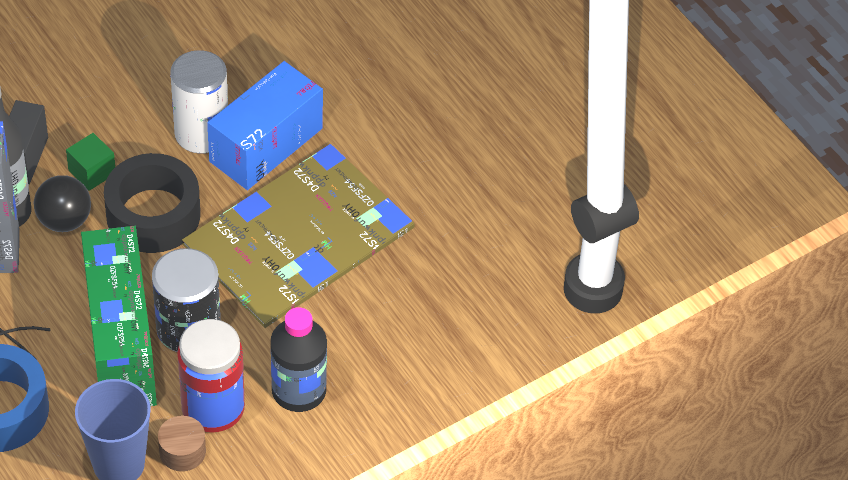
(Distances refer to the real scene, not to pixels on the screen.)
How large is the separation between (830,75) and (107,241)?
1.59 m

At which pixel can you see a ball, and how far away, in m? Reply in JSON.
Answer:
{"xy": [62, 203], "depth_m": 2.989}

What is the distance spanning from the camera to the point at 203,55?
3.05m

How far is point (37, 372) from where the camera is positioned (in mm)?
2863

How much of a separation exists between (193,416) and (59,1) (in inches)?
26.22

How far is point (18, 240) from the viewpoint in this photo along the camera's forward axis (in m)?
3.02

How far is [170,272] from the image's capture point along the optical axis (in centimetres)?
287.5

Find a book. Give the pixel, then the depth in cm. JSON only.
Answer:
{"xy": [299, 234], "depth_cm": 303.8}

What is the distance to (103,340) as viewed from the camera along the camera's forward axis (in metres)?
2.83

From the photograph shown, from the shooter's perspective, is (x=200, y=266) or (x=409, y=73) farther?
(x=409, y=73)

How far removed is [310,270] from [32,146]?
366 millimetres

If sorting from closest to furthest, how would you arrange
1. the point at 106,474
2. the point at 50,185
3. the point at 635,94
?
1. the point at 106,474
2. the point at 50,185
3. the point at 635,94

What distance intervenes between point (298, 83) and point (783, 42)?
129.7 centimetres

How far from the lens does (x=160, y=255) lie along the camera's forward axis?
3.02 m

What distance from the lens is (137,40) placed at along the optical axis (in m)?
3.22

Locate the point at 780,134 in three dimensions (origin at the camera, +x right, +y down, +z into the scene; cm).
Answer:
(43.8, -13.0, 316.5)

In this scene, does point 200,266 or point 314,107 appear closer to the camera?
point 200,266

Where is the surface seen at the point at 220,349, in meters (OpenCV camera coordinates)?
(-0.220, 0.119, 2.790)

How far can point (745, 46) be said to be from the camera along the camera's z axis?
4143 millimetres
